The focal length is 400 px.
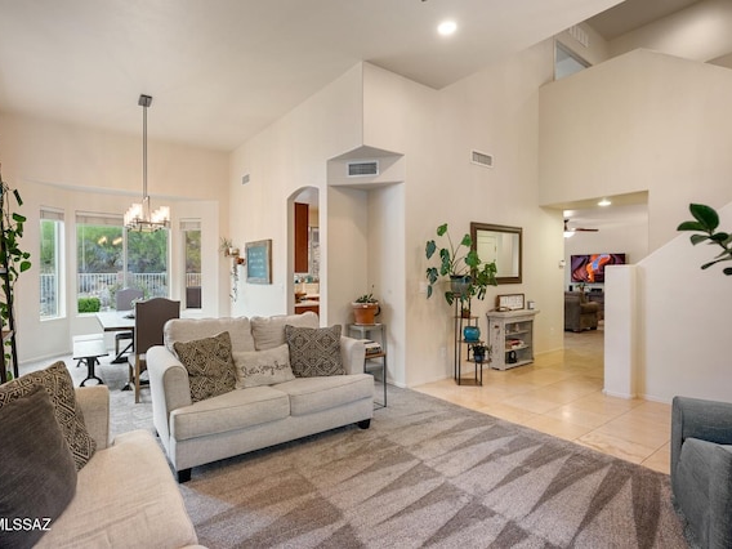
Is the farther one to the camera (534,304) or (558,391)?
(534,304)

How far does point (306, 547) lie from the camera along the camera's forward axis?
1890 millimetres

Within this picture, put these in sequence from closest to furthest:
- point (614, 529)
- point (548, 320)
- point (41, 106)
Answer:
point (614, 529) → point (41, 106) → point (548, 320)

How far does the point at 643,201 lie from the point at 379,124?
13.9 feet

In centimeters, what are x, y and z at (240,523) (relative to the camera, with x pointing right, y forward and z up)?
(-66, 206, -130)

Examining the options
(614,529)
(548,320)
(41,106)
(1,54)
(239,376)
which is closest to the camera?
(614,529)

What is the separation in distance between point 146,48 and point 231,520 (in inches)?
164

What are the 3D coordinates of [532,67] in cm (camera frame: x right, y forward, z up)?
(260, 629, 324)

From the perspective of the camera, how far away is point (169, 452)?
256cm

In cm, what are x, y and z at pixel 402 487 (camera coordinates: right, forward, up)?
(22, 242, -130)

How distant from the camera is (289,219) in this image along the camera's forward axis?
5529mm

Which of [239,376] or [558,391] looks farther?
[558,391]

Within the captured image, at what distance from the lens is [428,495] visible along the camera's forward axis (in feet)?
7.71

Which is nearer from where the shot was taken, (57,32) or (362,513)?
(362,513)

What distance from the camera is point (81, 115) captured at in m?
5.37

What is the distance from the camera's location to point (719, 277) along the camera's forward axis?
12.3 feet

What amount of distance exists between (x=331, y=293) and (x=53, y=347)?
4.65 m

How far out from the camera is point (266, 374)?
3081 mm

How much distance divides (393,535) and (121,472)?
1.32 meters

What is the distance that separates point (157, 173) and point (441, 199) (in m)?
4.70

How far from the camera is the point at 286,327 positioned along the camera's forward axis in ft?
11.3

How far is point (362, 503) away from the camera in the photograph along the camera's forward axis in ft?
7.39

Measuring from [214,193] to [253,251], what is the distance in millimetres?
1639
